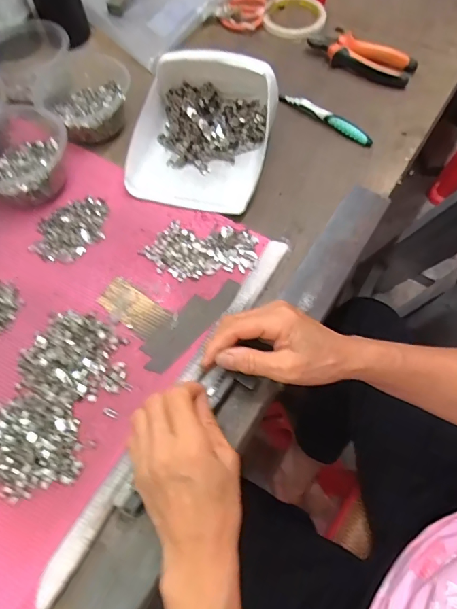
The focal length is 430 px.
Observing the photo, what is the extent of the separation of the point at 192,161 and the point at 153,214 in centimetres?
8.7

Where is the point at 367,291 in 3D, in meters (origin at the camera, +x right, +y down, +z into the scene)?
(0.376, -0.036, 1.158)

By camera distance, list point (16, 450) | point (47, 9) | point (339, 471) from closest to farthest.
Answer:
point (16, 450), point (47, 9), point (339, 471)

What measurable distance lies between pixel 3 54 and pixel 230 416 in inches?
23.70

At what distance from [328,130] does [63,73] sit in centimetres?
40.0

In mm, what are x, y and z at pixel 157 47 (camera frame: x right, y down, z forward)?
(-103, -374, 622)

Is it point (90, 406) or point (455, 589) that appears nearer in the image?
point (455, 589)

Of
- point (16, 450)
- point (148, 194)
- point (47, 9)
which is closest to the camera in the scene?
point (16, 450)

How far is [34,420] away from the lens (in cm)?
36.9

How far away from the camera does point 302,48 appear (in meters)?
0.615

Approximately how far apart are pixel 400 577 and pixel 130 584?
23.9cm

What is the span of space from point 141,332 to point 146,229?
123mm

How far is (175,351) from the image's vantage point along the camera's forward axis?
1.347 feet

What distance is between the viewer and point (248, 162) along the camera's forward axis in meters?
0.510

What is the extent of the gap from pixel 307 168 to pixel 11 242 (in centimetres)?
35.1

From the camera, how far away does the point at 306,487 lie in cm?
82.0

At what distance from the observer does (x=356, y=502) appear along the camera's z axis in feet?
1.956

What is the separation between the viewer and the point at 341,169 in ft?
1.699

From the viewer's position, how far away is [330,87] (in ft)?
1.945

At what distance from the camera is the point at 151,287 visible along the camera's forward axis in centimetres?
44.1

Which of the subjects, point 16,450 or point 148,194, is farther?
point 148,194

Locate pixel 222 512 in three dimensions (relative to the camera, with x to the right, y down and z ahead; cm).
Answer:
(-0.4, 14.3, 29.5)
